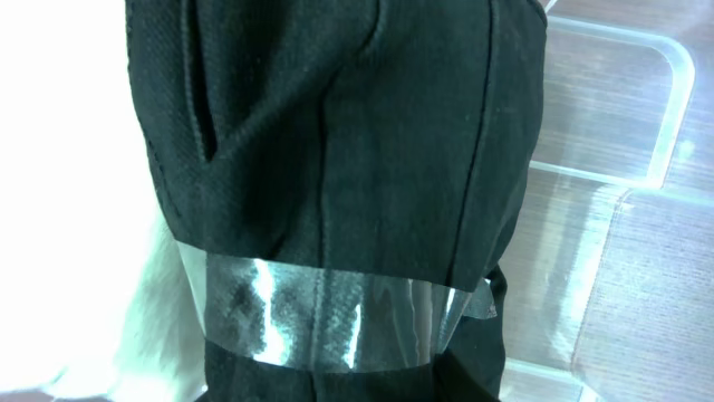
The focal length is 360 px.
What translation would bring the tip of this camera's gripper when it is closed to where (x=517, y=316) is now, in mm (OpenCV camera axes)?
(87, 27, 97)

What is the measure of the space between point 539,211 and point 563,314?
0.186ft

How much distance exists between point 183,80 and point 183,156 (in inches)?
0.53

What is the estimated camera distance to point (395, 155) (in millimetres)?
75

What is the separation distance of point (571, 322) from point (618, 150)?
0.092 metres

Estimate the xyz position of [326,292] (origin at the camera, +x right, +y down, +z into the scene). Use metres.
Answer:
(-0.005, 0.017, 0.067)

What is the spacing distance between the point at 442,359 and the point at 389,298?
1.5 centimetres

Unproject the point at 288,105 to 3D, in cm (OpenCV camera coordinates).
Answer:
(-1.2, -1.7, 6.7)

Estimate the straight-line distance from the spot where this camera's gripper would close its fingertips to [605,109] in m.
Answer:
0.174

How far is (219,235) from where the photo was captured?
0.066 m

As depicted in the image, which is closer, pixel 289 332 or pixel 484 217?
pixel 289 332

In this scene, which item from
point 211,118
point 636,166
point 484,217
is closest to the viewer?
point 211,118

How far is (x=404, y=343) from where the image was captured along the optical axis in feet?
0.236

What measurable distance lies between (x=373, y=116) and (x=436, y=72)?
1.8 centimetres

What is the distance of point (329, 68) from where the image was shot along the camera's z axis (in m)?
0.069

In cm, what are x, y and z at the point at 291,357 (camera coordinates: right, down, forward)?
(-1.1, 2.9, 6.6)

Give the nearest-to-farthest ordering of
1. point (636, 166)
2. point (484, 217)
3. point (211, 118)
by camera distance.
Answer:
point (211, 118)
point (484, 217)
point (636, 166)

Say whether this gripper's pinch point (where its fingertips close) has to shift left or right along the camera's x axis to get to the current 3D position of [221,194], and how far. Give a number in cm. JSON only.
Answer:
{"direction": "left", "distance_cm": 2.4}

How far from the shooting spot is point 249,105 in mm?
66

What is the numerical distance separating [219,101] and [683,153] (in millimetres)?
221

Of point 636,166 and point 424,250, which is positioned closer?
point 424,250

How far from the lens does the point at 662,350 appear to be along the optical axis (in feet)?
0.618

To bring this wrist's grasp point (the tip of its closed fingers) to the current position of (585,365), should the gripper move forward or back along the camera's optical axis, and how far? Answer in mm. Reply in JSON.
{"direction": "forward", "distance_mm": 97}

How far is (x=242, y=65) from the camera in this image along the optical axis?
65 millimetres

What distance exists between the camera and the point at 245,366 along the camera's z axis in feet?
0.209

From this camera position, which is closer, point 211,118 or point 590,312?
point 211,118

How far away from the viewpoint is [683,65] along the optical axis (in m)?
0.176
